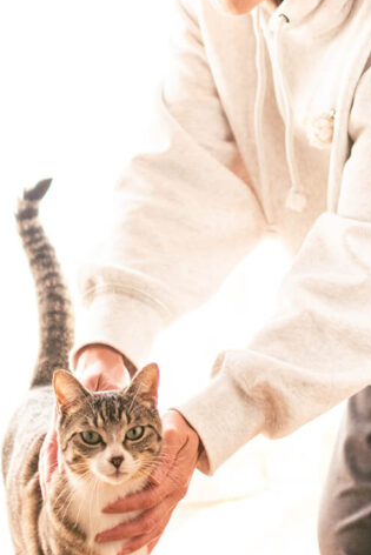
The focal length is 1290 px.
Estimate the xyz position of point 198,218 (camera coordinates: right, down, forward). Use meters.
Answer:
(0.02, -0.09, 1.98)

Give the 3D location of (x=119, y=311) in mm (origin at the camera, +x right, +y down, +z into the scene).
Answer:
(-93, 47, 1844)

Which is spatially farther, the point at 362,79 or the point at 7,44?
the point at 7,44

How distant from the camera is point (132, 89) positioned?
2.64 m

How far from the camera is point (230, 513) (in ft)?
8.76

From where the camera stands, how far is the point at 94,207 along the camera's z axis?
2642 mm

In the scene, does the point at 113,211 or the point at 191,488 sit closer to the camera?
the point at 113,211

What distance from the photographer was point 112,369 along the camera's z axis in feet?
5.89

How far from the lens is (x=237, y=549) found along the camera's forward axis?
2.43 metres

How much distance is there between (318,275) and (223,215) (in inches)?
17.5

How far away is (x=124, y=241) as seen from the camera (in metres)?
1.94

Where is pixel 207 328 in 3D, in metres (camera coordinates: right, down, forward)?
(0.05, 0.11, 2.71)

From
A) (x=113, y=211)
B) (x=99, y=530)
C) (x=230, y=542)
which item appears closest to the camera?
(x=99, y=530)

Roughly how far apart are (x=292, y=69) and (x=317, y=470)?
1.20 meters

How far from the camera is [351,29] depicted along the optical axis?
1810 millimetres

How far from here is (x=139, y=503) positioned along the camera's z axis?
1.60 meters

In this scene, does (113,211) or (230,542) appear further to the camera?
(230,542)

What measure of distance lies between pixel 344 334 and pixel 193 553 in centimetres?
98

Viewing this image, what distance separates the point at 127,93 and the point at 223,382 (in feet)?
4.00

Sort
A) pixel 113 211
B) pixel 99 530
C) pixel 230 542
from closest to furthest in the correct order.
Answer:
pixel 99 530, pixel 113 211, pixel 230 542

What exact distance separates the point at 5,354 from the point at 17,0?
0.72m

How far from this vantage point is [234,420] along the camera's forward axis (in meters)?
1.53

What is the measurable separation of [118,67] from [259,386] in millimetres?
1254
